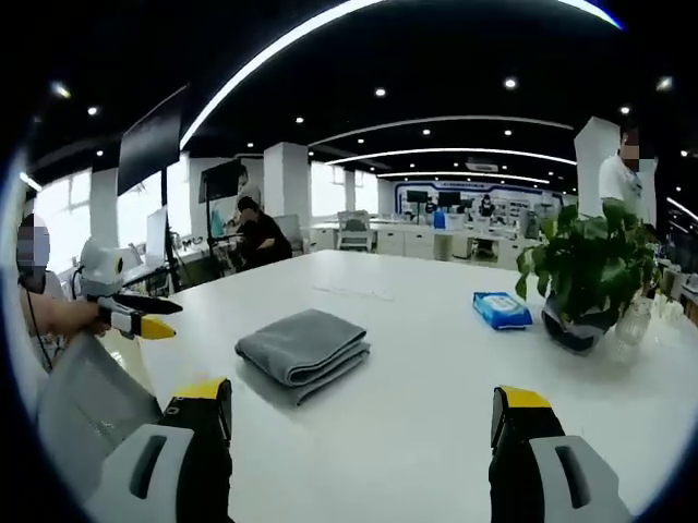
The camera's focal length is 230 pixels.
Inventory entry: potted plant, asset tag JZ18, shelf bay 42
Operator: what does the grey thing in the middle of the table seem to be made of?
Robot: soft fabric
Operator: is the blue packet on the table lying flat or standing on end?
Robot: It's lying flat on the table.
Operator: Would the spot at pixel x=293, y=267 be farther from the viewpoint than the spot at pixel x=241, y=238? Return a boolean.
Robot: False
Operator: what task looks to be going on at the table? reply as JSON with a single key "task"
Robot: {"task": "folding a cloth"}
Operator: I want the depth gap: how far behind the towel @ x=304, y=350 is the spot at pixel x=412, y=330?
Robot: Around 5.5in.
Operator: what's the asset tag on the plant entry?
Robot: JZ18
Operator: What's the range from the camera to the spot at pixel x=375, y=326?
Robot: Around 19.6in.
